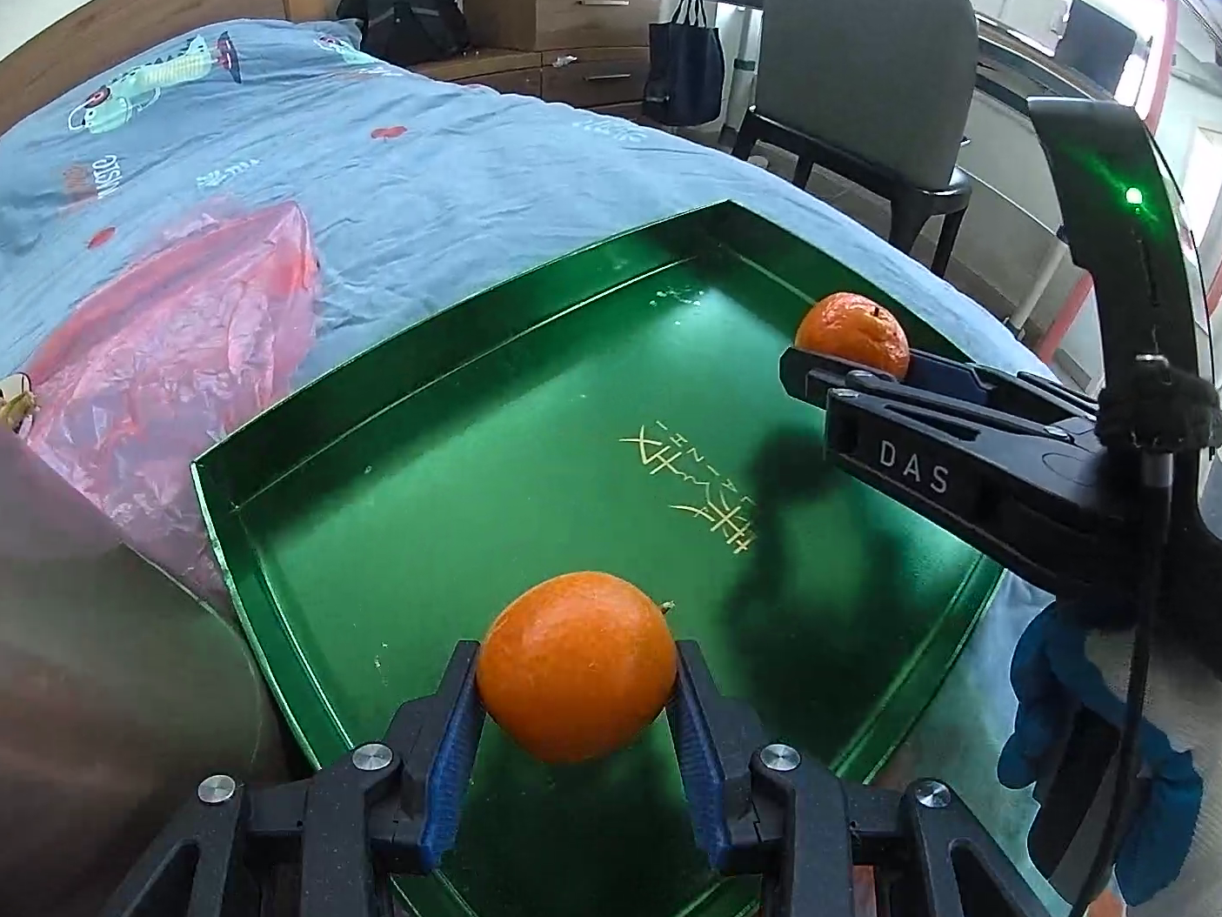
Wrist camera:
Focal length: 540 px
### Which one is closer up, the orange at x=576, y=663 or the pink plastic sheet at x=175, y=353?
The orange.

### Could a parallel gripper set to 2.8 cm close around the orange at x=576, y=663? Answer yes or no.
No.

